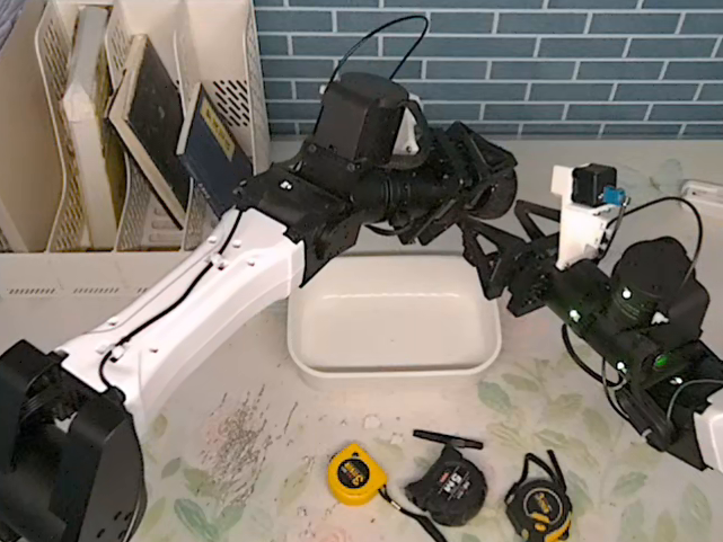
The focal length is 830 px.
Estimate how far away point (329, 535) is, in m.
0.871
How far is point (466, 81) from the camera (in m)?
1.203
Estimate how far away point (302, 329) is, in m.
1.020
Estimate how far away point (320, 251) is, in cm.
61.8
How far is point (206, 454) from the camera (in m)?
0.926
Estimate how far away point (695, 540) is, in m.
0.871
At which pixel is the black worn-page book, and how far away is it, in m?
(144, 116), 1.004 m
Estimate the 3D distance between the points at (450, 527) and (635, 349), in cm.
31.4
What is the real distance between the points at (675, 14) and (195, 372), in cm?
85.1
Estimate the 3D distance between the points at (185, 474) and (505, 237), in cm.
45.6
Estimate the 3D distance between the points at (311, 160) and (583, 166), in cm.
23.5
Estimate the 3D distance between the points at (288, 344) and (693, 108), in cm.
71.2
